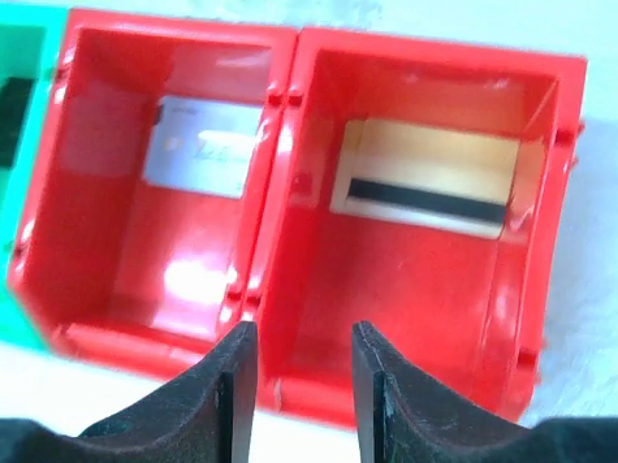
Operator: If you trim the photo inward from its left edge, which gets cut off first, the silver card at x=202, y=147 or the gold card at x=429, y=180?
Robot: the silver card
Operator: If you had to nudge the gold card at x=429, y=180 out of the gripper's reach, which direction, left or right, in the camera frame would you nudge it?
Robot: right
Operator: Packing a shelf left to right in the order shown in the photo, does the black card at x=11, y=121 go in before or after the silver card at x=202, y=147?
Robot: before
